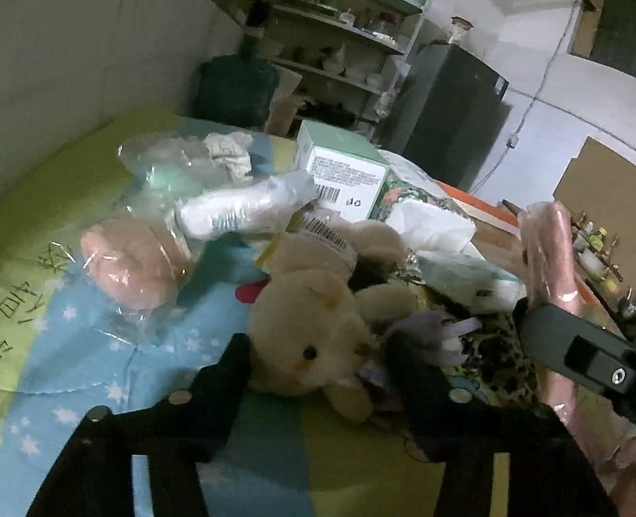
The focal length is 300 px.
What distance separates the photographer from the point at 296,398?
118mm

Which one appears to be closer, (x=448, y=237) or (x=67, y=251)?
(x=67, y=251)

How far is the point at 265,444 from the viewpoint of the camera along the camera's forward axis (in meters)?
0.098

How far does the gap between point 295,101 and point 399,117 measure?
101.1 centimetres

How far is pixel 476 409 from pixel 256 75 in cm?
97.3

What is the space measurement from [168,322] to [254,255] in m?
0.074

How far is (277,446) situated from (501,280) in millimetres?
162

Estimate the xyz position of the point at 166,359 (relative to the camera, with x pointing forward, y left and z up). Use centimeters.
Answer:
(11.1, 6.6, -4.3)

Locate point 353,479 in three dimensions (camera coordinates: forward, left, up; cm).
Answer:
(9.4, -1.4, -8.9)

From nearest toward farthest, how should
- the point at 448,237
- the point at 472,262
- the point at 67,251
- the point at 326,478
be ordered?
the point at 326,478, the point at 67,251, the point at 472,262, the point at 448,237

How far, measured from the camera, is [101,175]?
0.654ft

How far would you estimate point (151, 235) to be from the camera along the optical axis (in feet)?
0.363

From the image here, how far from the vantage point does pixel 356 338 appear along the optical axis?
11.0cm

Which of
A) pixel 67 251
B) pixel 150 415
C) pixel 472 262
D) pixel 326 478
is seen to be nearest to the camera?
pixel 150 415

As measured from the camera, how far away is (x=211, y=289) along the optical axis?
0.492 ft

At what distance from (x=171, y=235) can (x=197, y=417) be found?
8.1cm

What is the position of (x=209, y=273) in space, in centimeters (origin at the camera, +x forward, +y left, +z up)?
(15.8, 6.1, -0.8)

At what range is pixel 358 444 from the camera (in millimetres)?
108

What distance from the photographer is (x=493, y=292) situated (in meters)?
0.164

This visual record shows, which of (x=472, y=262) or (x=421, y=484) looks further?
(x=472, y=262)

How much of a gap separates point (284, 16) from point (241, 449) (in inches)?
85.78

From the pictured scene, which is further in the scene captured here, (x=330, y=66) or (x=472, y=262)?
(x=330, y=66)

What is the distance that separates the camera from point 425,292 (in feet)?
0.678
